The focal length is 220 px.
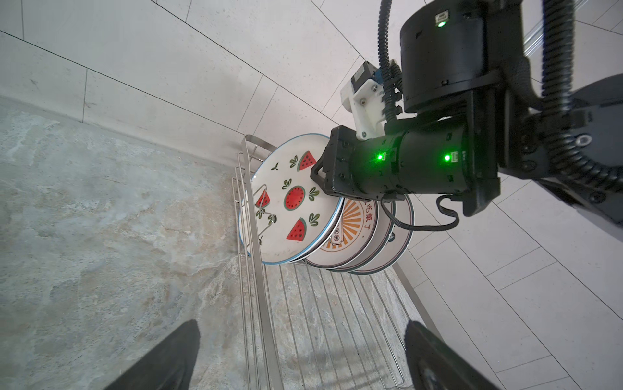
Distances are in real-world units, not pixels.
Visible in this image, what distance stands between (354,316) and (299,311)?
134 mm

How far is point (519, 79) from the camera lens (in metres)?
0.131

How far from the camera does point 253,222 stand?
1.062 feet

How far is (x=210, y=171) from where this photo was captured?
17.56 inches

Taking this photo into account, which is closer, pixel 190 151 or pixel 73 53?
pixel 73 53

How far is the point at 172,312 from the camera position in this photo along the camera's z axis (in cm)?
24.9

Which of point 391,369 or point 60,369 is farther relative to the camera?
point 391,369

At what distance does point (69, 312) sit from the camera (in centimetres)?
20.0

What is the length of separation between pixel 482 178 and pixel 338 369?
31.6 cm

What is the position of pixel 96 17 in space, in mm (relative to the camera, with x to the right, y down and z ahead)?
(-274, -239, 292)

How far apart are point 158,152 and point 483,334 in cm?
84.7

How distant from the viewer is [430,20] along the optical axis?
14.6 centimetres

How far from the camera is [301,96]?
18.60 inches

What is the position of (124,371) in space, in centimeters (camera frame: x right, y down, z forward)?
(-16.0, 13.8, 19.7)

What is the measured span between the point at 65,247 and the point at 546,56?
41.7cm

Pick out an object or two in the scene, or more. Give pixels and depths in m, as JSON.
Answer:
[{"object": "watermelon plate", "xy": [289, 202], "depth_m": 0.342}, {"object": "sunburst plate", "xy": [350, 229], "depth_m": 0.395}]

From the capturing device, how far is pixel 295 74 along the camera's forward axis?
43.6 cm

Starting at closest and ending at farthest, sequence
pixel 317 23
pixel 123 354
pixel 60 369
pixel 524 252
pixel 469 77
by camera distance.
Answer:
pixel 469 77
pixel 60 369
pixel 123 354
pixel 317 23
pixel 524 252
